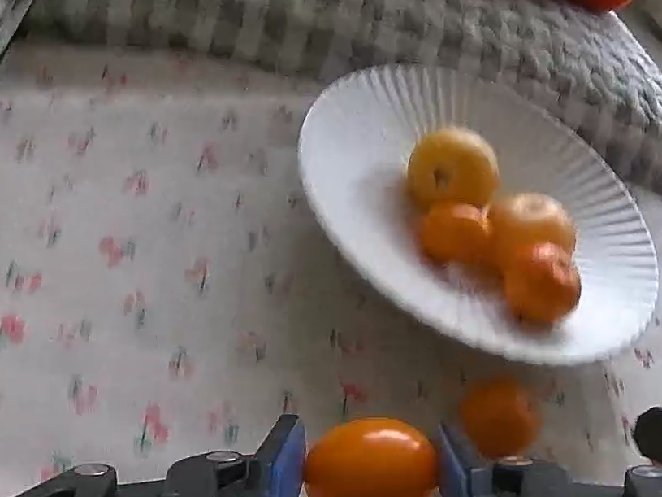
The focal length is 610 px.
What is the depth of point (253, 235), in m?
0.297
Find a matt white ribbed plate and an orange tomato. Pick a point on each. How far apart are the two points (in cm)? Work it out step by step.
Matt white ribbed plate: at (361, 131), depth ≈ 32.7 cm
Orange tomato: at (370, 473), depth ≈ 13.5 cm
Offset in the image plane ≈ 13.0 cm
Depth offset = 32.7 − 13.5 = 19.2 cm
Total distance = √(offset in the image plane² + depth offset²) = √(13.0² + 19.2²) = 23.2 cm
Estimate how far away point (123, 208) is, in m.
0.279
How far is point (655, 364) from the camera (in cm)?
34.4
